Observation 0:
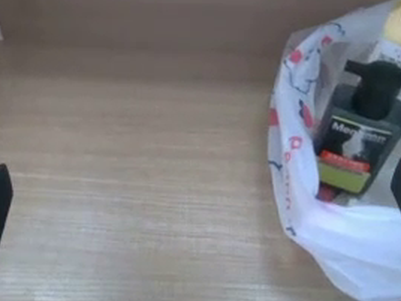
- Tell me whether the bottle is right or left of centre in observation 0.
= right
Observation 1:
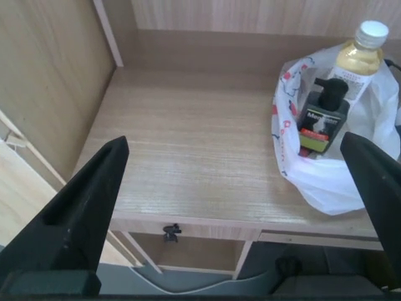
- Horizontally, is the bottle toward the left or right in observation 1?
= right
